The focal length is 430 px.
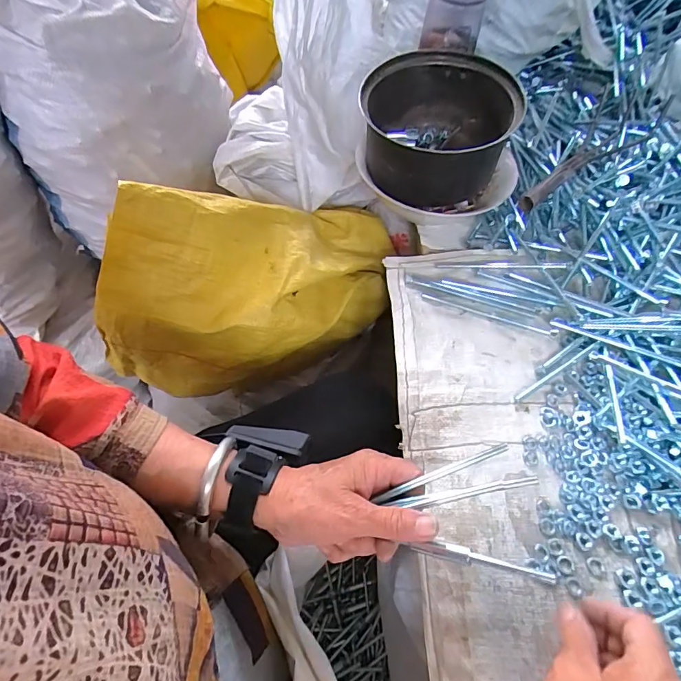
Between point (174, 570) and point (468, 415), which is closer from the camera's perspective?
point (174, 570)

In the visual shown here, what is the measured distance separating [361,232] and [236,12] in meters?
0.486

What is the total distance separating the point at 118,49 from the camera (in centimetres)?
44.4

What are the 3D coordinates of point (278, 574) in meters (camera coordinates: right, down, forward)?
(-0.054, 0.206, 0.375)

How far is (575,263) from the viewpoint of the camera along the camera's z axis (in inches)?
19.17

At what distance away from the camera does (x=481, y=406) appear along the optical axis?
1.329ft

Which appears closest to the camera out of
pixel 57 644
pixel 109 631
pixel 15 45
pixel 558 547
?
pixel 57 644

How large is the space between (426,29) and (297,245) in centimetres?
37.9

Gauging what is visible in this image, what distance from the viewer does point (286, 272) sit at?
19.26 inches

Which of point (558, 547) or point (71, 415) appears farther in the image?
point (558, 547)

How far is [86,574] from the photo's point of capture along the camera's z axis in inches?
7.84

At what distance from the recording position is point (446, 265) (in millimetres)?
511

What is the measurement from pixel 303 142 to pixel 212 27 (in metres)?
0.442

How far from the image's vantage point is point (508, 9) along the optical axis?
0.620m

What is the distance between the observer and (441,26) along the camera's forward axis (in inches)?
22.75

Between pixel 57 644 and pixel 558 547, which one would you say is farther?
pixel 558 547

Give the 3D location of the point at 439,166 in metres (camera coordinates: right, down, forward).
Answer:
(0.103, -0.180, 0.442)

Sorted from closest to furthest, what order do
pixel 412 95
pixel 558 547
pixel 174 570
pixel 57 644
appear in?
pixel 57 644 < pixel 174 570 < pixel 558 547 < pixel 412 95

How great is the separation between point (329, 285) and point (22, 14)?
393 millimetres

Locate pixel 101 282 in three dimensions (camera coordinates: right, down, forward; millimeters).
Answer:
(-238, -58, 425)

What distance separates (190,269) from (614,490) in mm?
453

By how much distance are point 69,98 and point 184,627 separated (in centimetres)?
49.7

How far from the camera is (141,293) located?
43.8 cm
